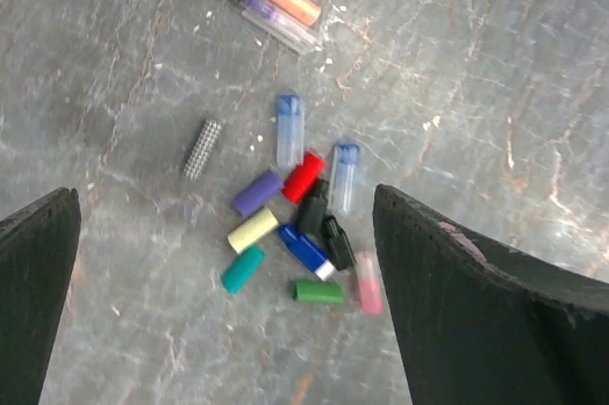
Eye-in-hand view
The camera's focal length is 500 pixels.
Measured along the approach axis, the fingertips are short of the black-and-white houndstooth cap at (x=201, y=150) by 0.099 m.
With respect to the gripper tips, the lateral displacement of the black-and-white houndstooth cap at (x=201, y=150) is 0.014 m left.
